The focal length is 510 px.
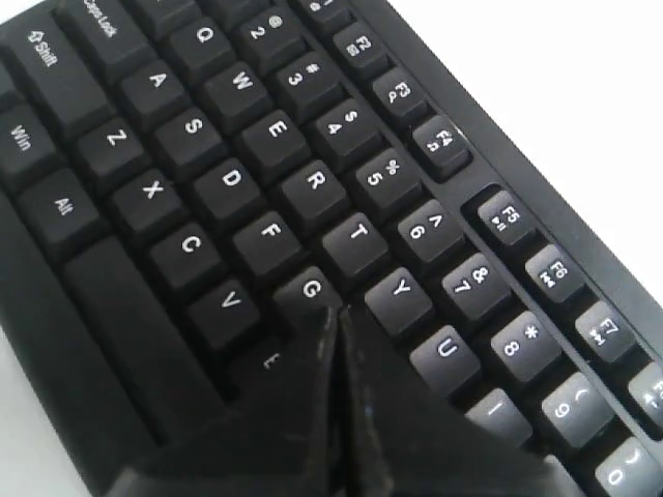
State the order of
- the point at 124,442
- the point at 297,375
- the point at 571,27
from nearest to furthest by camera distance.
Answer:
1. the point at 297,375
2. the point at 124,442
3. the point at 571,27

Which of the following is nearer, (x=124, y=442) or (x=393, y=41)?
(x=124, y=442)

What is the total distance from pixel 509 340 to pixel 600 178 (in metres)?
0.073

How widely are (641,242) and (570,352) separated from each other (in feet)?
0.179

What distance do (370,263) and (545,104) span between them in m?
0.090

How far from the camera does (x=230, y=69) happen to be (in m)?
0.150

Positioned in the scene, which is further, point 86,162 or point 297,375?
point 86,162

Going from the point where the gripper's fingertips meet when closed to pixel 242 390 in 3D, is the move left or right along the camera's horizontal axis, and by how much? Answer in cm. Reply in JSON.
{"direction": "left", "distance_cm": 2.3}

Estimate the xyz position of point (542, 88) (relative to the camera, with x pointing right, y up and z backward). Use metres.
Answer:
(0.073, 0.048, -0.177)

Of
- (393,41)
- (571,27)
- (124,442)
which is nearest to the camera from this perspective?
(124,442)

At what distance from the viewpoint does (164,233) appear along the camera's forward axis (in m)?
0.138

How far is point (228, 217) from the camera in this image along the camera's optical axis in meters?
0.138

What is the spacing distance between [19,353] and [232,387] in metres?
0.058

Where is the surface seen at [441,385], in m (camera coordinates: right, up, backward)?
(0.028, -0.039, -0.128)

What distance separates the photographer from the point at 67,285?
0.135m

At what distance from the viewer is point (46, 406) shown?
13.2 centimetres

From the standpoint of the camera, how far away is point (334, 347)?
97mm

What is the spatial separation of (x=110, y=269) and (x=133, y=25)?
0.242 ft

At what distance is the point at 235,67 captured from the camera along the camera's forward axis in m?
0.151

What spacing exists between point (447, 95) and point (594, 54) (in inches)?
2.72

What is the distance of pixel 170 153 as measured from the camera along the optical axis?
0.468 ft

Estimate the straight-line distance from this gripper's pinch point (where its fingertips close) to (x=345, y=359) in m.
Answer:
0.026

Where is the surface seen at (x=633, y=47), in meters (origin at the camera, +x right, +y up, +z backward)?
(0.108, 0.065, -0.185)

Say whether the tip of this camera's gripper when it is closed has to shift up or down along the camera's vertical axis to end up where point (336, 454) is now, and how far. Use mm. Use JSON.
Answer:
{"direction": "down", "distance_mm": 20}

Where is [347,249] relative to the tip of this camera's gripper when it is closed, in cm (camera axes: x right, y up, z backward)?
(0.3, 2.8, -1.7)

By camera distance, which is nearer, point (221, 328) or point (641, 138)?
point (221, 328)

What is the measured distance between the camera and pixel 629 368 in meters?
0.131
